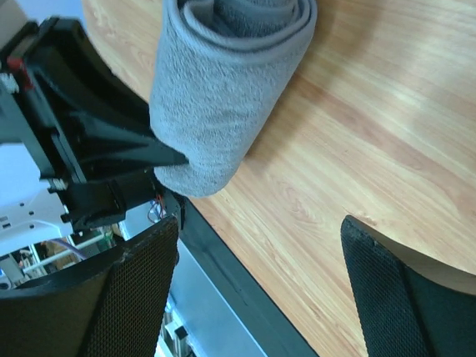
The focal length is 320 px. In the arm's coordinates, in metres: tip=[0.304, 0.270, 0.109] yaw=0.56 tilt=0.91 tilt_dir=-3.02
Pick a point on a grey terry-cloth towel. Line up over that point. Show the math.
Grey terry-cloth towel: at (236, 37)
Going straight down, the gripper lands at: (377, 160)
Error right in the picture ≈ -0.061 m
Error up in the picture ≈ 0.070 m
Picture right, in the arm's axes = (cos(yaw), sin(yaw)) = (cos(0.56), sin(0.56)) = (0.847, 0.531)
Picture up, in the arm's axes = (-sin(yaw), cos(yaw)) = (-0.531, 0.847)
Move = error right × picture right + error up × picture up = -0.061 × (0.847, 0.531) + 0.070 × (-0.531, 0.847) = (-0.089, 0.027) m
Target = tip + move = (0.304, 0.270) + (-0.089, 0.027) = (0.215, 0.297) m
Length of the move = √((-0.089)² + 0.027²) = 0.093 m
Lined up to begin with (within 0.02 m)? 0.093 ≥ 0.02, so no
